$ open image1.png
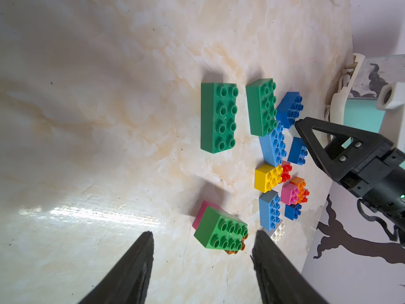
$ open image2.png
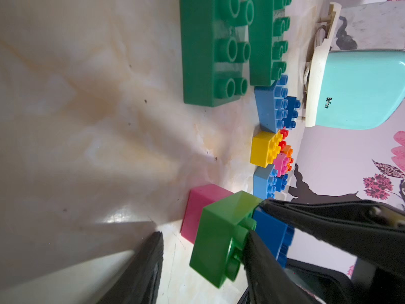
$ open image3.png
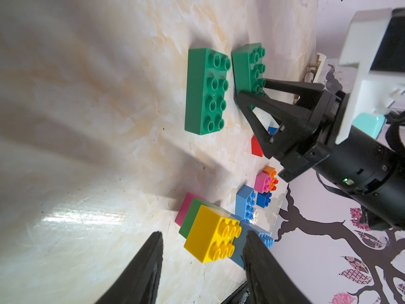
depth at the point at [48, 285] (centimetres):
9.7
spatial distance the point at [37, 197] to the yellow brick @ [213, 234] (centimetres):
10.2
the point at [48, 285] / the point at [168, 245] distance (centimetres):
9.7
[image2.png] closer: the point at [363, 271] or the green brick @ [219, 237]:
green brick @ [219, 237]
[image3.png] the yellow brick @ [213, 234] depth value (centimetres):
12.2
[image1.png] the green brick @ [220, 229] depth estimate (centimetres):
16.6
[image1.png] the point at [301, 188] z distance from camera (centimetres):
36.1
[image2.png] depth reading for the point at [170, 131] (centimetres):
8.5
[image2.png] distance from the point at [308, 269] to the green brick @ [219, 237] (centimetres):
8.5
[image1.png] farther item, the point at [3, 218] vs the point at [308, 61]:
point at [308, 61]
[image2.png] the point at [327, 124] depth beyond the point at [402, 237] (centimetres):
42.6
